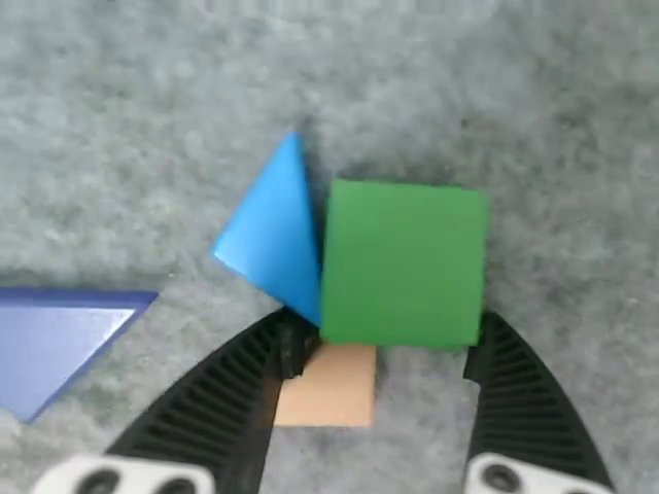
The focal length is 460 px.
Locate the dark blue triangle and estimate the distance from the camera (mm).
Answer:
(57, 329), 109 mm

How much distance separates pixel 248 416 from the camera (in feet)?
0.292

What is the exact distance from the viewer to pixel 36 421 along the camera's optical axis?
126 mm

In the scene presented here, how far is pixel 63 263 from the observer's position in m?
0.114

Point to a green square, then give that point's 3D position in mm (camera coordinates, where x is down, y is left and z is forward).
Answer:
[405,265], at (4, -14, 100)

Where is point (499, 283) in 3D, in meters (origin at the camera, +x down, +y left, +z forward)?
(0.009, -0.040, 0.116)

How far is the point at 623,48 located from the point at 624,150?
2.2 cm

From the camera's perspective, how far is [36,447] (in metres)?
0.128

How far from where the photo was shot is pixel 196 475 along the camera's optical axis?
7.2 centimetres

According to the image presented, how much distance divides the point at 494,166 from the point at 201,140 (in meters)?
0.068

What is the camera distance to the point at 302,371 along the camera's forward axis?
11.2cm

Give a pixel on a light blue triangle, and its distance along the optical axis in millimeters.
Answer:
(273,231), 104 millimeters

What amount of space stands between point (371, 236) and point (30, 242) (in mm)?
83

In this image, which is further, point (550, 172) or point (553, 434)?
point (550, 172)

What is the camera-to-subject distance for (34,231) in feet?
0.367

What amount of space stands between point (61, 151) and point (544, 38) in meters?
0.111

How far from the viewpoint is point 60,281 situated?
11.5cm

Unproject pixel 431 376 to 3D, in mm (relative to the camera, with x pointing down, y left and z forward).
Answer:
(34, -24, 123)
